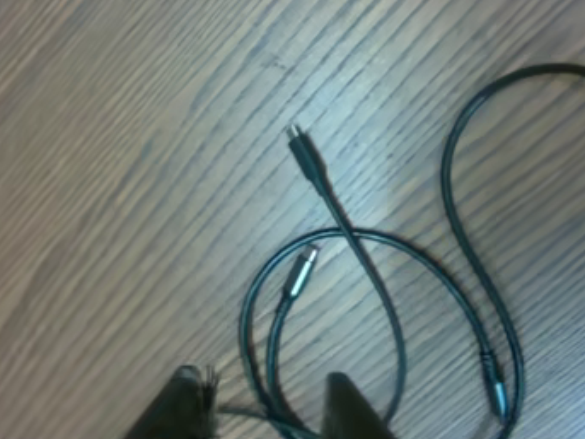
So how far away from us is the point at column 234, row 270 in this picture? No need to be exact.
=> Approximately 0.32 meters.
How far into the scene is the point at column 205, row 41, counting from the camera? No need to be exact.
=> Estimated at 0.30 meters.
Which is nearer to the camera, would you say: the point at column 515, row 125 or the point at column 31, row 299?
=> The point at column 515, row 125, it seems.
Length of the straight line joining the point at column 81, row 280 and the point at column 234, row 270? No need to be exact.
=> The distance is about 0.10 meters.
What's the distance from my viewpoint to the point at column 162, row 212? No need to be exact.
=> Looks like 0.32 meters.
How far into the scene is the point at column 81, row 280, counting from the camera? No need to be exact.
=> Somewhere near 0.34 meters.
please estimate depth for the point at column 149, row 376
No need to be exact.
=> Somewhere near 0.34 meters.
